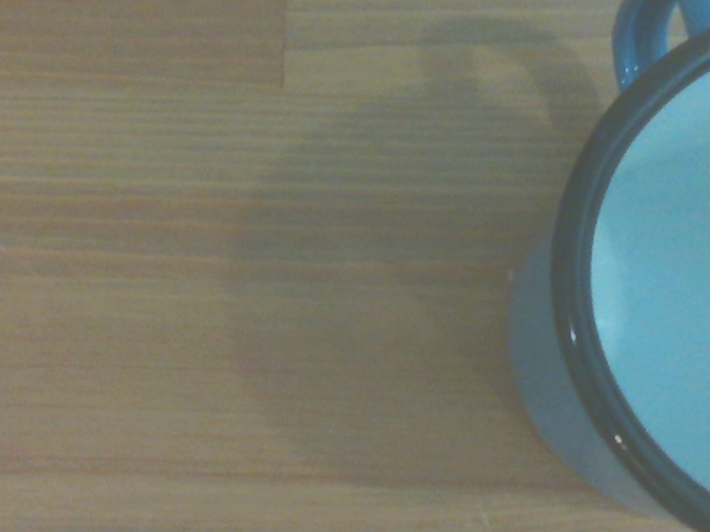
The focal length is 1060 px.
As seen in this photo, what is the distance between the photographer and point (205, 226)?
246 millimetres

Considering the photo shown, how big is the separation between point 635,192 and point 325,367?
8.0cm

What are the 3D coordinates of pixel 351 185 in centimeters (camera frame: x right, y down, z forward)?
(-0.1, -1.9, 24.9)

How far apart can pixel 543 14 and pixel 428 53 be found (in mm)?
28

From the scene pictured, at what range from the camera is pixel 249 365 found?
0.24 meters

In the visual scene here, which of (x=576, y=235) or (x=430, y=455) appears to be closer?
(x=576, y=235)

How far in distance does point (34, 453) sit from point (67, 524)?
0.057ft

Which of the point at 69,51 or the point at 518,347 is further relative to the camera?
the point at 69,51

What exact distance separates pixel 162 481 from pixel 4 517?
3.6 cm

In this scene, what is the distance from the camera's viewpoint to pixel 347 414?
239mm

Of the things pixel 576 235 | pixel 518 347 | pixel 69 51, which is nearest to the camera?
pixel 576 235

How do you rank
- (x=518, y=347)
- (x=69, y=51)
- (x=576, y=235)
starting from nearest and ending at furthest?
(x=576, y=235)
(x=518, y=347)
(x=69, y=51)

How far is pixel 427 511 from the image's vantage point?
0.774 feet

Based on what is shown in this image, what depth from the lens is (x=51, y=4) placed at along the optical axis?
10.04 inches

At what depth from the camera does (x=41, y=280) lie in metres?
0.24

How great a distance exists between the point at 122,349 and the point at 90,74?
67 mm

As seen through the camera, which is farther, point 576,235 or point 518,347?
point 518,347

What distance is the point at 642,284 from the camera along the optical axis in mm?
244

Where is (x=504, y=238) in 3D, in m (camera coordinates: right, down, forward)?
(0.034, -0.006, 0.248)

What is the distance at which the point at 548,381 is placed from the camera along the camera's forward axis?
0.22m

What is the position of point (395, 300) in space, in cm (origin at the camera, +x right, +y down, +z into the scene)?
(0.9, 0.8, 24.4)

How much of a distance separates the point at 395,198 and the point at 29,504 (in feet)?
0.35

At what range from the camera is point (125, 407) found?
238mm
